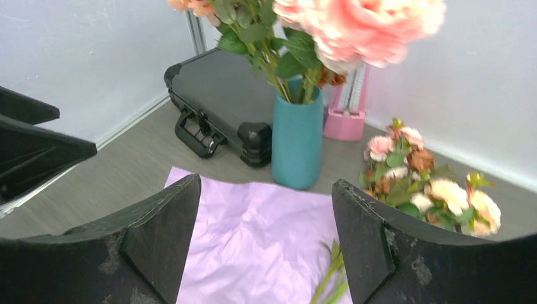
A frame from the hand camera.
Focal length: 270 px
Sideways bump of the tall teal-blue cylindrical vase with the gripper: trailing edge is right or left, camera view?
Left.
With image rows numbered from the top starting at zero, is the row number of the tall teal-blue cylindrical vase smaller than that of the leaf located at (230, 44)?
No.
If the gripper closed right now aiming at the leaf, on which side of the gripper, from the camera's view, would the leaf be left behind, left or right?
Left.
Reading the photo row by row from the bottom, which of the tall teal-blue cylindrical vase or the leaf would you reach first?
The tall teal-blue cylindrical vase.
